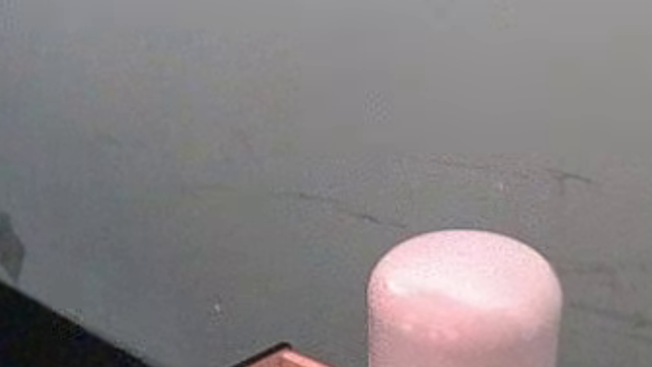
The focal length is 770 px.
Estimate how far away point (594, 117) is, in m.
0.32
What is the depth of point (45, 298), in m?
0.74
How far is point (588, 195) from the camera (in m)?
0.34
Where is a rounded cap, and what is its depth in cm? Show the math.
Position in the image: (466, 303)
Opposite edges: (369, 336), (557, 336)
Span in pixels = 557 - 369 = 188 px
Real span ≈ 3.1 cm
Distance from the camera = focal length · real span / span in pixels = 770 · 3.1 / 188 = 12.7 cm
